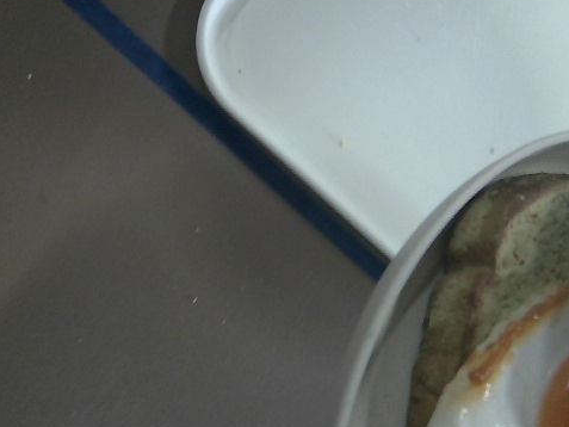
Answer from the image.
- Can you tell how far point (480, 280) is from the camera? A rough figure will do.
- 165 mm
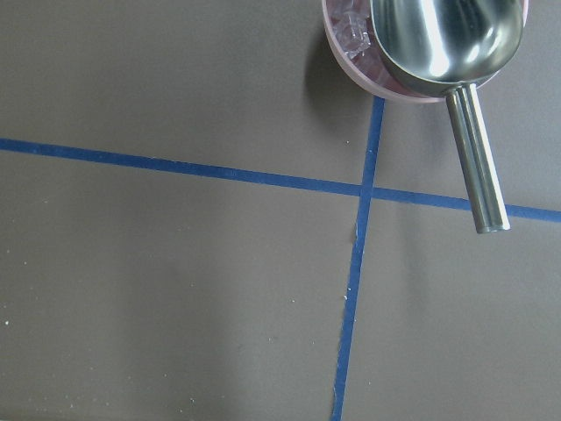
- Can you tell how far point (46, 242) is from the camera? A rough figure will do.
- 349 mm
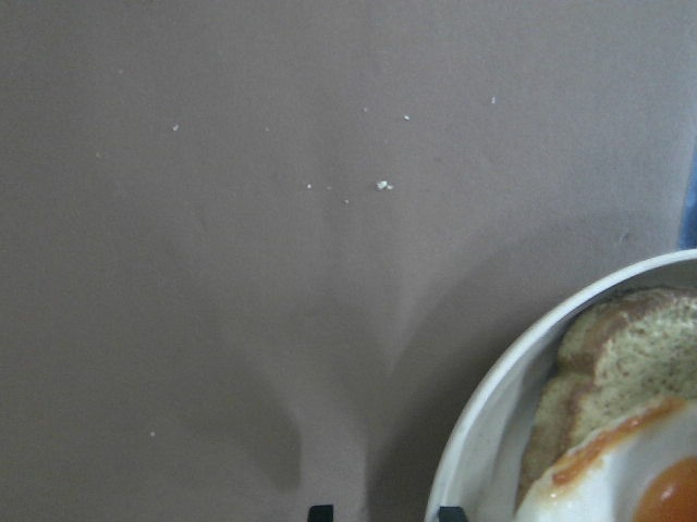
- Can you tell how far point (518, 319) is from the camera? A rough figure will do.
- 181 mm
